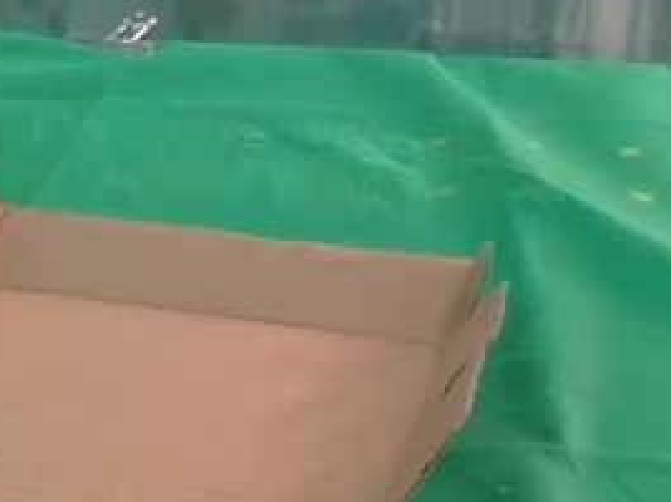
Q1. In terms of distance from the camera, by what margin does the spot at pixel (307, 279) exceed the spot at pixel (252, 417)? I need it in inches. A rough figure will do.
A1. Roughly 3 in.

Q2. How long would a straight line from the spot at pixel (667, 415) to the spot at pixel (307, 279) be? I need it in inches. A rough figure will do.
A2. Roughly 6 in.

Q3. Can you tell how far the spot at pixel (49, 407) is from the camera? I need it in inches. A rough figure will do.
A3. Roughly 14 in.

Q4. Depth check: which is nearer the camera, the spot at pixel (566, 292) or the spot at pixel (667, 415)?
A4. The spot at pixel (667, 415).

Q5. Say the depth of the spot at pixel (74, 443). I need it in inches. A rough figure will do.
A5. Roughly 13 in.

Q6. What's the 3D distance the spot at pixel (212, 297) to the spot at pixel (49, 407)? I need it in inches. A rough figure will do.
A6. Roughly 4 in.

Q7. Give me the depth of the spot at pixel (212, 297). I need it in inches. A rough figure will do.
A7. Roughly 17 in.

